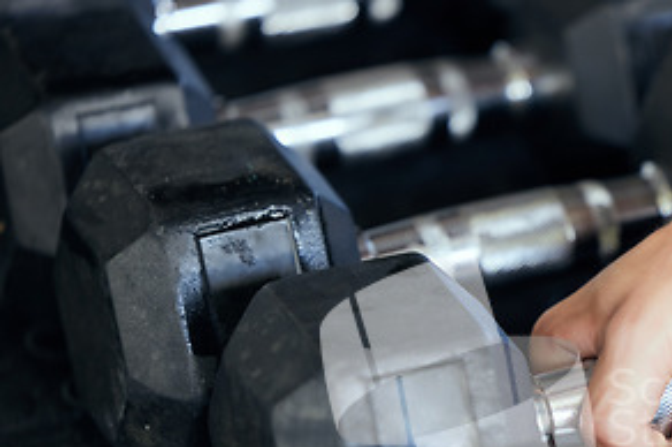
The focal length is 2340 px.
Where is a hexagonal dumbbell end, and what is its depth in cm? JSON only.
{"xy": [180, 275], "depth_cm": 81.0}
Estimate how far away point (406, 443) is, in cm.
71.3
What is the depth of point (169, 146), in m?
0.85
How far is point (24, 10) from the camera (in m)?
1.00
